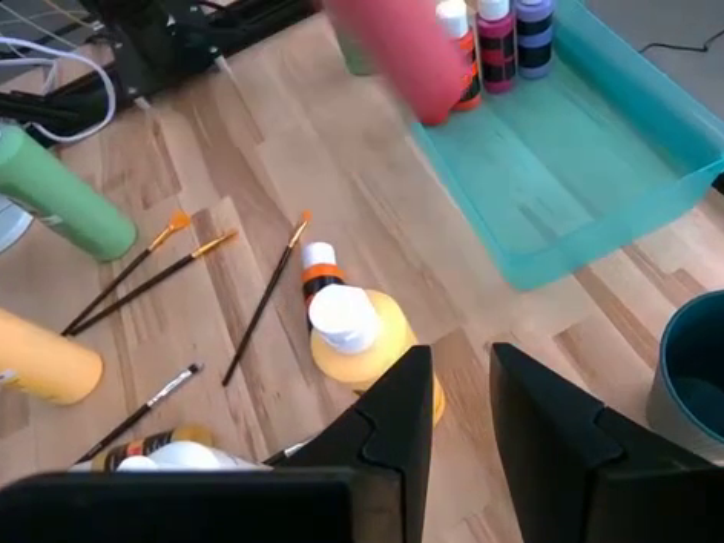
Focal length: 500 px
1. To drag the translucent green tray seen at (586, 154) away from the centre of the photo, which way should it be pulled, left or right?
Right
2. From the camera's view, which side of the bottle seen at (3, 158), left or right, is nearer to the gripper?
Right
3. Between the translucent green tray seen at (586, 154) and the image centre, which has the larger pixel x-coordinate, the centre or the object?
The object
